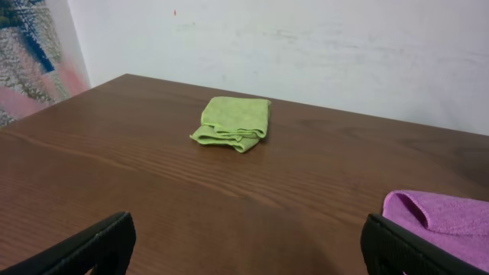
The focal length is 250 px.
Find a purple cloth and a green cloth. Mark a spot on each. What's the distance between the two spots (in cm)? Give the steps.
Purple cloth: pixel (447, 218), depth ≈ 31.0 cm
Green cloth: pixel (234, 117), depth ≈ 44.9 cm
Gap in the image plane ≈ 30.8 cm
Depth gap = 44.9 - 31.0 = 13.9 cm
Total distance = √(gap in the image plane² + depth gap²) = √(30.8² + 13.9²) = 33.8 cm
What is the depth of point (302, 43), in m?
0.573
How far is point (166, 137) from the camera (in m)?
0.450
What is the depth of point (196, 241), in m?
0.277
